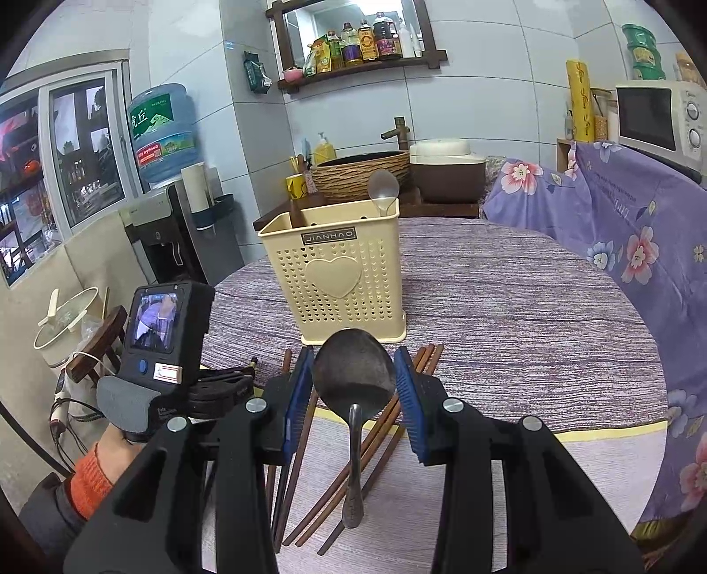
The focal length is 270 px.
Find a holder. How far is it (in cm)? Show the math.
Location: (338, 283)
Edges: (277, 277), (400, 270)
Span in the image = √((400 − 277)² + (277 − 270)²) = 123 px
Actual span ≈ 13.0 cm
Distance from the camera = focal length × actual span ÷ span in the image = 270 × 13.0 ÷ 123 = 28.5 cm
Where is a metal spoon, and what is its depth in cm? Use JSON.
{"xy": [354, 380], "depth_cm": 10.3}
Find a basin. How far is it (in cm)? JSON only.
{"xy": [360, 175], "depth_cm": 80.7}
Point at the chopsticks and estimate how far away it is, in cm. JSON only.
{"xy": [380, 424], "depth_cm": 22.1}
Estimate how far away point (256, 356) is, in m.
0.332
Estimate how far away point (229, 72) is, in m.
0.707
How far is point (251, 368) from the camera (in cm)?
27.7
